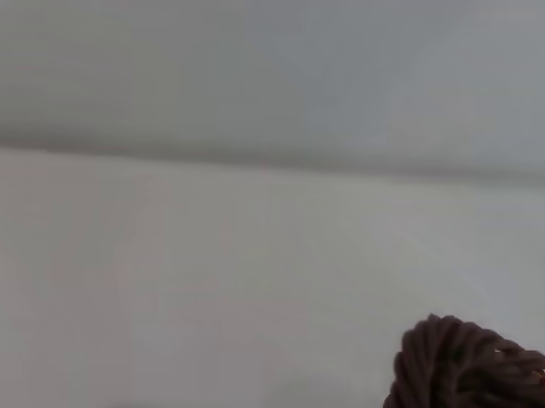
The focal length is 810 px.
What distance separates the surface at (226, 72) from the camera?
423 mm.
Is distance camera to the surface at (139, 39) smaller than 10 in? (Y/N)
N.
